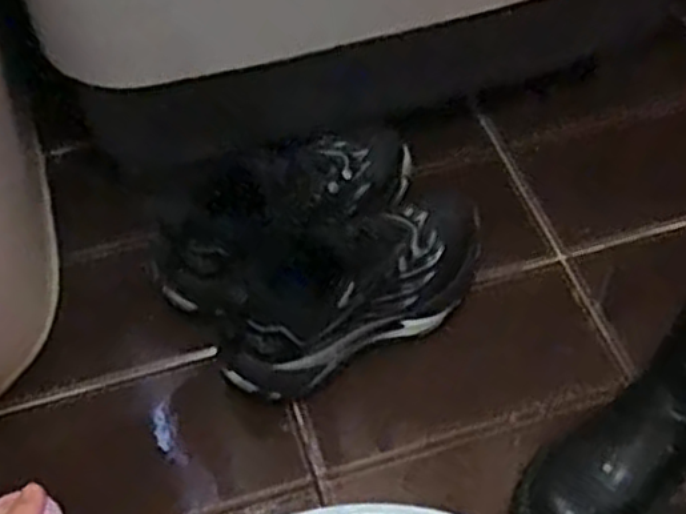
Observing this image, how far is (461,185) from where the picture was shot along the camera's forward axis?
3.156 feet

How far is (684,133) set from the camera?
100.7cm

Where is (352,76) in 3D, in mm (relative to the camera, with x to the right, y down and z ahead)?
(9, -176, 909)

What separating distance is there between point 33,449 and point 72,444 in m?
0.035

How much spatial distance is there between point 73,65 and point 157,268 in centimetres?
19.9

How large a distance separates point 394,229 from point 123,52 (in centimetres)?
28.5

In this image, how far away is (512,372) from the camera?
907 millimetres

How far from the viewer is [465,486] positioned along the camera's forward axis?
0.818m

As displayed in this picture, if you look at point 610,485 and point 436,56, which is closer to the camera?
point 610,485

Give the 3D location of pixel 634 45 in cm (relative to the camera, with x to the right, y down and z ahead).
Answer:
(32.3, -23.3, 103.2)

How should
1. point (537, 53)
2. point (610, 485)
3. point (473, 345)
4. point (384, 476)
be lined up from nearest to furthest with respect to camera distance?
1. point (610, 485)
2. point (384, 476)
3. point (473, 345)
4. point (537, 53)

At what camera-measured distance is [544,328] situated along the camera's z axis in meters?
0.919

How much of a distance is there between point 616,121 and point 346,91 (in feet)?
1.000

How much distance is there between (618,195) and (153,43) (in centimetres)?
51.2

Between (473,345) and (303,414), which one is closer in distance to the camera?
(303,414)

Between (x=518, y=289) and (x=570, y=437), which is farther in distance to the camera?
(x=518, y=289)

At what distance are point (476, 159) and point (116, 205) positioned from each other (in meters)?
0.376

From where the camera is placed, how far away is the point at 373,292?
0.813 m

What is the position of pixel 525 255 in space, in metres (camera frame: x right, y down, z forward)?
(0.184, -0.002, 0.938)

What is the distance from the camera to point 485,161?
98.8cm

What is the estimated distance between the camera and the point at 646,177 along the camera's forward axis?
100.7cm

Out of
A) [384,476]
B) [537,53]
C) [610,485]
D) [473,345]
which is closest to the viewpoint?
[610,485]

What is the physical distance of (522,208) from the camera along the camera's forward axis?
0.973 meters
